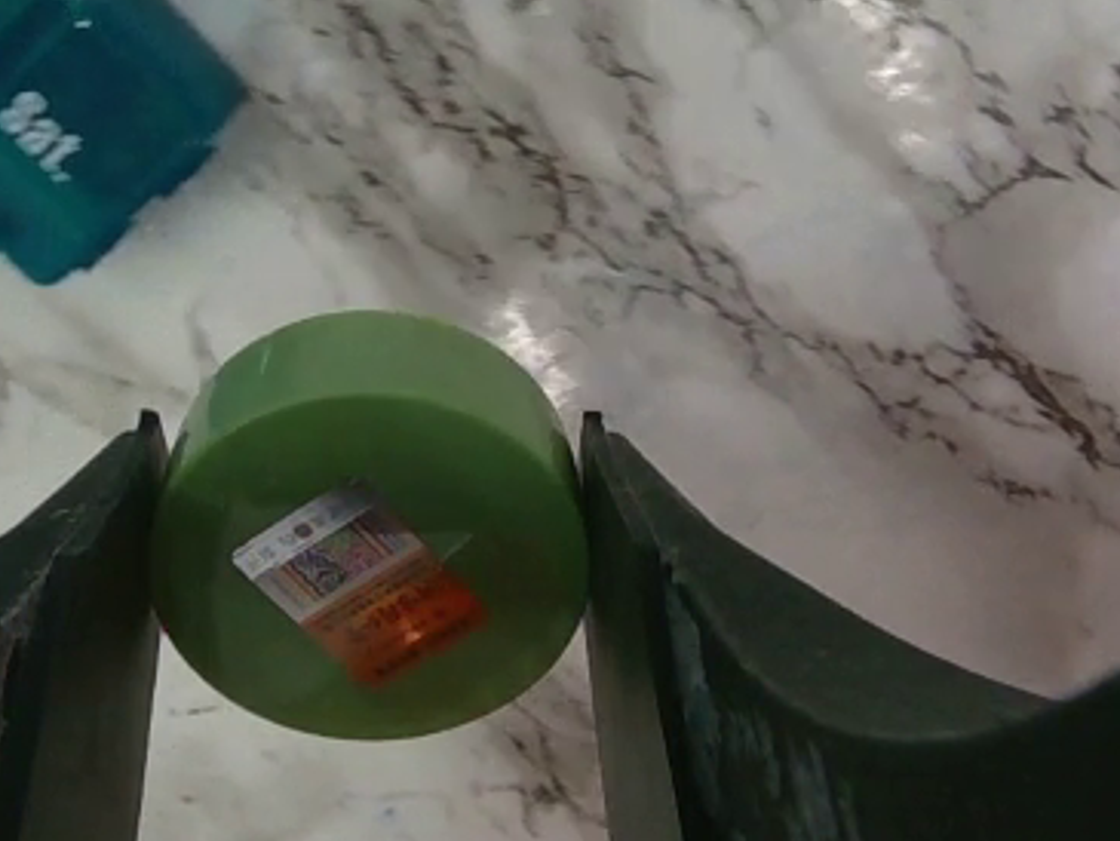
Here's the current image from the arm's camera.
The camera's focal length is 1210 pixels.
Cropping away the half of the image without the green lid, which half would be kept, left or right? left
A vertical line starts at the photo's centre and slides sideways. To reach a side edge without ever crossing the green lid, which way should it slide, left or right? right
